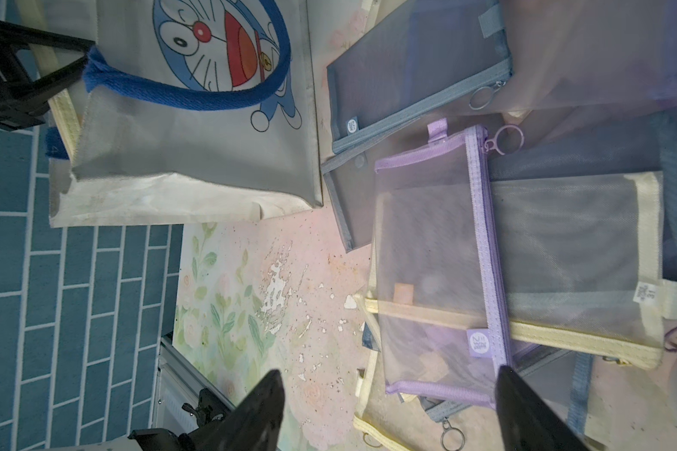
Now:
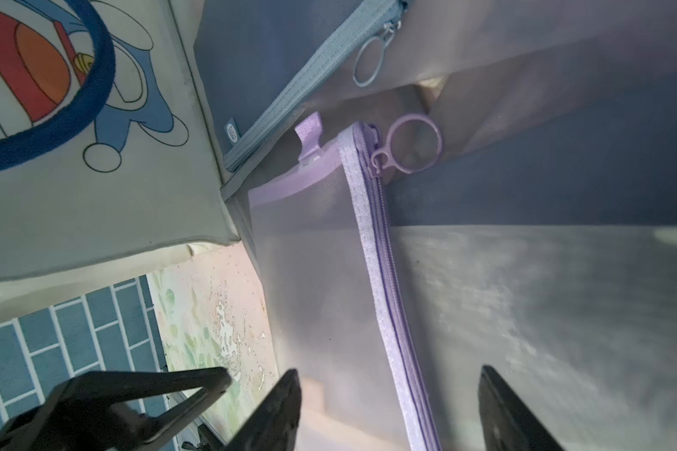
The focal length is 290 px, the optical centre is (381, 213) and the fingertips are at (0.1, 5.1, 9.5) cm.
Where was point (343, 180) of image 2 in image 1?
[463, 153]
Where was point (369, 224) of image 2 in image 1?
[478, 176]
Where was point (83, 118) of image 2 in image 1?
[269, 92]
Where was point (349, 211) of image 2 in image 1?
[461, 172]
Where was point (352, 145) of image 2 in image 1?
[475, 135]
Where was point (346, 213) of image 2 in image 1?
[459, 173]
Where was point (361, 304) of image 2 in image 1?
[457, 228]
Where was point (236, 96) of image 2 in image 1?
[366, 103]
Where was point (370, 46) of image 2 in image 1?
[482, 90]
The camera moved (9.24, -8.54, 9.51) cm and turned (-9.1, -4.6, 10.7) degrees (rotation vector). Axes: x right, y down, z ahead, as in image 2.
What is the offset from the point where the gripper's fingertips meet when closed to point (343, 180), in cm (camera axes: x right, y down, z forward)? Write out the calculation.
Same point in image 1: (463, 153)
Lens distortion: small
Without the rotation = (463, 153) rotated by (9.1, 4.6, -10.7) degrees = (476, 83)
Parallax in x = 476 − 343 = 133 px
Pixels from centre = 476 − 381 = 95 px
Depth = (focal length × move right − pixels from centre × move ahead) / parallax = (290 × 9.24 − 95 × 9.51) / 133 = (2679.6 − 903.45) / 133 = 1776.15 / 133 = 13.4 cm
Right of the camera = (x − centre x) × depth / focal length = (343 − 381) × 13.4 / 290 = -1.8 cm
Down from the camera = (y − centre y) × depth / focal length = (180 − 213) × 13.4 / 290 = -1.5 cm
From the fingertips = (right, down, depth) − fingertips = (-1.8, -1.5, 13.4) − (0.1, 5.1, 9.5) = (-1.9, -6.6, 3.9) cm
Would the fingertips close on that exact spot? no
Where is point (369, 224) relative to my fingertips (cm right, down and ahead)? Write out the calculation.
Same point in image 1: (478, 176)
Lens distortion: small
Without the rotation = (478, 176) rotated by (9.1, 4.6, -10.7) degrees = (495, 105)
Parallax in x = 495 − 369 = 126 px
Pixels from centre = 495 − 381 = 114 px
Depth = (focal length × move right − pixels from centre × move ahead) / parallax = (290 × 9.24 − 114 × 9.51) / 126 = (2679.6 − 1084.14) / 126 = 1595.46 / 126 = 12.7 cm
Right of the camera = (x − centre x) × depth / focal length = (369 − 381) × 12.7 / 290 = -0.5 cm
Down from the camera = (y − centre y) × depth / focal length = (224 − 213) × 12.7 / 290 = 0.5 cm
From the fingertips = (right, down, depth) − fingertips = (-0.5, 0.5, 12.7) − (0.1, 5.1, 9.5) = (-0.6, -4.6, 3.2) cm
Would the fingertips close on that exact spot? no
